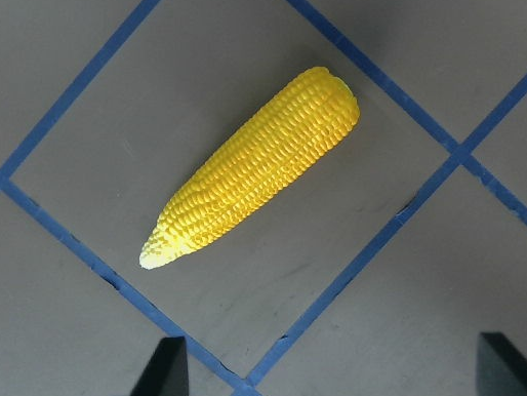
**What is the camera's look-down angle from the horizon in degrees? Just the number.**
81

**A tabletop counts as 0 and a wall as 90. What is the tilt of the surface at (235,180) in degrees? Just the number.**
3

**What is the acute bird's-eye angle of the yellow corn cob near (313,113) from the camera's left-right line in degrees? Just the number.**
42

